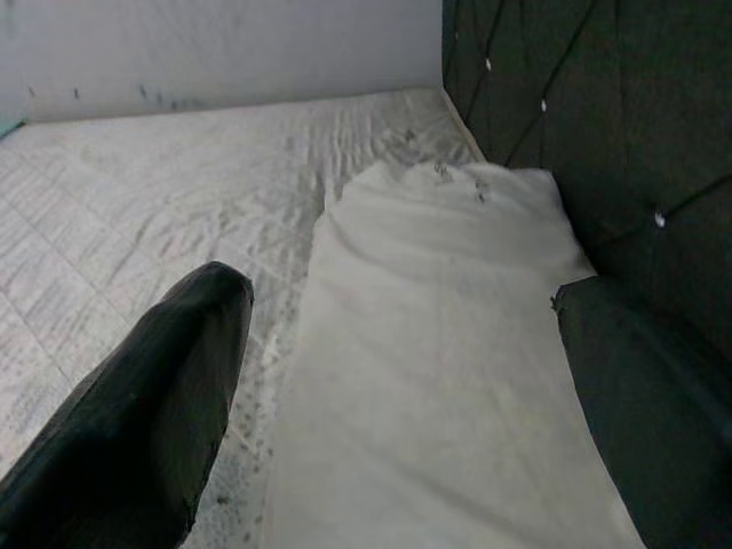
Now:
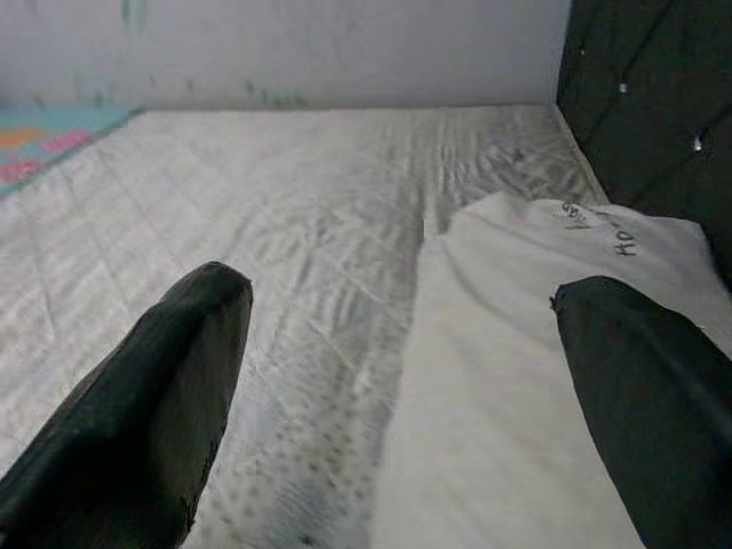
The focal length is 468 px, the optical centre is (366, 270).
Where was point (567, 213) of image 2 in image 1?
[438, 173]
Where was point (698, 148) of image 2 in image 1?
[544, 107]
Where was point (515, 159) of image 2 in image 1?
[407, 138]
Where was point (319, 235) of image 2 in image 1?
[222, 226]
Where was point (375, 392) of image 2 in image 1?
[282, 360]
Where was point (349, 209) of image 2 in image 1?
[251, 199]
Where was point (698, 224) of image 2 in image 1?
[548, 171]
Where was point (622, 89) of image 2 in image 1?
[488, 64]
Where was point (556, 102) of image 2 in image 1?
[443, 84]
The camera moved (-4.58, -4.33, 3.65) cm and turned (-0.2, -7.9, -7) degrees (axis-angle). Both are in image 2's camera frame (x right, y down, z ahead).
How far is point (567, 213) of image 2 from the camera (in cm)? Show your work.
Same point in image 1: (438, 173)
Lens distortion: small
Without the rotation = (438, 173) rotated by (0.2, 7.9, 7) degrees = (518, 182)
Shift in x = 518 - 567 = -49 px
Pixels from centre = 518 - 366 = 152 px
Depth = (focal length · move right - pixels from centre · move ahead) / shift = (468 · (-4.58) - 152 · 3.65) / (-49) = (-2143.44 - 554.8) / (-49) = -2698.24 / (-49) = 55.1 cm
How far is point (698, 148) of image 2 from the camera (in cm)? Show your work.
Same point in image 1: (544, 107)
Lens distortion: small
Without the rotation = (544, 107) rotated by (0.2, 7.9, 7) degrees = (643, 122)
Shift in x = 643 - 698 = -55 px
Pixels from centre = 643 - 366 = 277 px
Depth = (focal length · move right - pixels from centre · move ahead) / shift = (468 · (-4.58) - 277 · 3.65) / (-55) = (-2143.44 - 1011.05) / (-55) = -3154.49 / (-55) = 57.4 cm
